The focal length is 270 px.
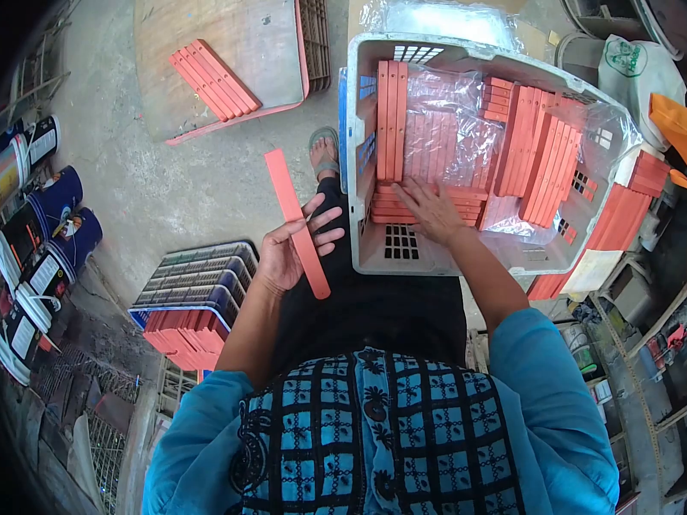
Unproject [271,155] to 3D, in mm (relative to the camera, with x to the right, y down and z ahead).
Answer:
(-100, -137, 330)

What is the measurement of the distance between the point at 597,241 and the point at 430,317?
588mm

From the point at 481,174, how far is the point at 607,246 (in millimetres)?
549

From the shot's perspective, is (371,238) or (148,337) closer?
(371,238)

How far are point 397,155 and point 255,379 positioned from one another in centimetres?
42.7

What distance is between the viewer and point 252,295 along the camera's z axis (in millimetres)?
341

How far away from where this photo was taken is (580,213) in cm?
38.3

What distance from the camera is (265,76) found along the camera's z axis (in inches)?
16.29

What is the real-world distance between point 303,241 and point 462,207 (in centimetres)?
33.0

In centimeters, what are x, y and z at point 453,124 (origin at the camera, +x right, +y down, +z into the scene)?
(19.4, -24.5, 40.7)

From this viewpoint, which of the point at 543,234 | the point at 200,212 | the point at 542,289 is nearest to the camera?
the point at 543,234

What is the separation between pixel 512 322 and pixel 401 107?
0.368 metres

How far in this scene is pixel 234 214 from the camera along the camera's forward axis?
1.014 m

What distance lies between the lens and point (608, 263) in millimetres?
572

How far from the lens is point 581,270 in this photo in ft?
1.950

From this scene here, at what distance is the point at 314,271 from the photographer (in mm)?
383

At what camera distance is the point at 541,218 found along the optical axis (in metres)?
0.426

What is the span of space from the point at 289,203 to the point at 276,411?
26.4 cm

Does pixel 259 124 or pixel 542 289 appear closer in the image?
pixel 542 289

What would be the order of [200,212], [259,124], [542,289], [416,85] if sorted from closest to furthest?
[416,85] → [542,289] → [259,124] → [200,212]

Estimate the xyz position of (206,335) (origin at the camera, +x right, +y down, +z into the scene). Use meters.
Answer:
(-0.473, 0.258, 0.782)

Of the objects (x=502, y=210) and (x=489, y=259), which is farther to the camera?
(x=502, y=210)

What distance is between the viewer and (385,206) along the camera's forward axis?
0.518m
